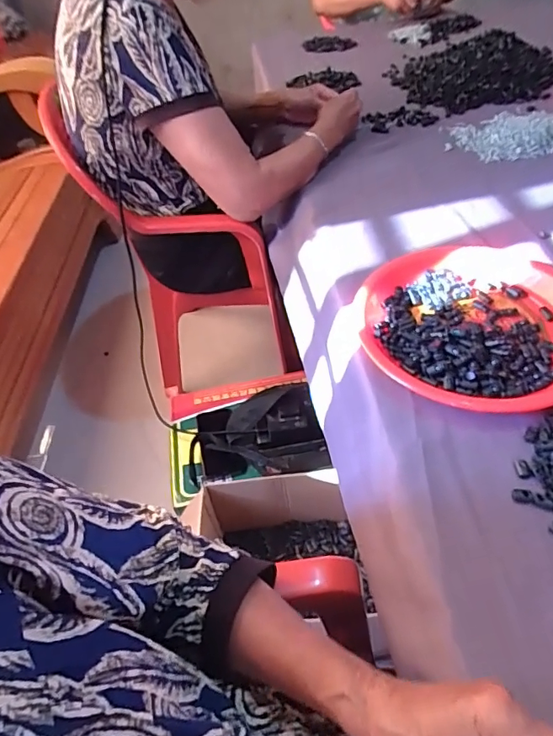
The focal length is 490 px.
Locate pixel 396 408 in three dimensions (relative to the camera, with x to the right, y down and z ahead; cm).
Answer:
(12.1, 4.0, 48.3)

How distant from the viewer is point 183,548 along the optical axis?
359 mm

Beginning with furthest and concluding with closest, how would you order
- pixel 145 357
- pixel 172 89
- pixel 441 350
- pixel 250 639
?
pixel 145 357, pixel 172 89, pixel 441 350, pixel 250 639

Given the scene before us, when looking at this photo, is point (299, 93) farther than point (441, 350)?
Yes

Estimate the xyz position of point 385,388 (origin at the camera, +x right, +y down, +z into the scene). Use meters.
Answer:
(0.113, 0.021, 0.500)

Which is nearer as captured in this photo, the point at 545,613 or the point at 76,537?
the point at 76,537

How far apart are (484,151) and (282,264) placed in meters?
0.416

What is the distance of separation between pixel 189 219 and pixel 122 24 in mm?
285

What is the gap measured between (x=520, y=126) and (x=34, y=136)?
1.836 metres

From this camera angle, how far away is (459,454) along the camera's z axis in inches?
17.44

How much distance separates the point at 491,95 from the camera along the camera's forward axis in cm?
100.3

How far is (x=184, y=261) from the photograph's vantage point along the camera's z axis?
902 mm

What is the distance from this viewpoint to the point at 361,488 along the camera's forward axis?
477 millimetres

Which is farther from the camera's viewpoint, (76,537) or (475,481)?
(475,481)

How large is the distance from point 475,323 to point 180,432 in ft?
2.180

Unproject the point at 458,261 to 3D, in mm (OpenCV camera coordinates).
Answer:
(233, -137, 617)

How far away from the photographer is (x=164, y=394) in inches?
49.60

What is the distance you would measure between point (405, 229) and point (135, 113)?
17.32 inches

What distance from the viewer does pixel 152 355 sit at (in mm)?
1200

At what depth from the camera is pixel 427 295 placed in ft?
1.941

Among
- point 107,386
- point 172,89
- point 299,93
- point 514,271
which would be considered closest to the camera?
point 514,271

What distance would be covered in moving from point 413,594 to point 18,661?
0.925 feet

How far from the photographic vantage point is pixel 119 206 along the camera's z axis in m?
0.880
